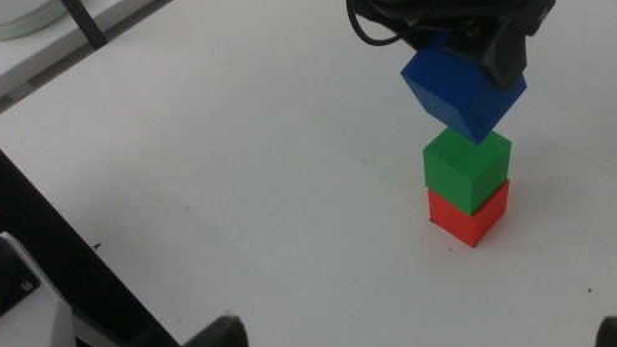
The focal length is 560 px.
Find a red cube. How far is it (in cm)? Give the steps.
Location: (468, 217)
Edges: (431, 221), (506, 211)
Size in pixels = sqrt((506 - 431)^2 + (221 - 211)^2) = 76 px
True size: about 6.7 cm
Distance from the camera = focal length * true size / size in pixels = 560 * 6.7 / 76 = 49.4 cm
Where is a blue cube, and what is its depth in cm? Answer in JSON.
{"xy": [464, 92], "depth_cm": 31.0}
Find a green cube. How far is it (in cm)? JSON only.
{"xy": [465, 167], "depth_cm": 42.5}
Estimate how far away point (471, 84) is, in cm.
30.8
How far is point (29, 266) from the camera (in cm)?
50.9
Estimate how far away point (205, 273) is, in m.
0.51
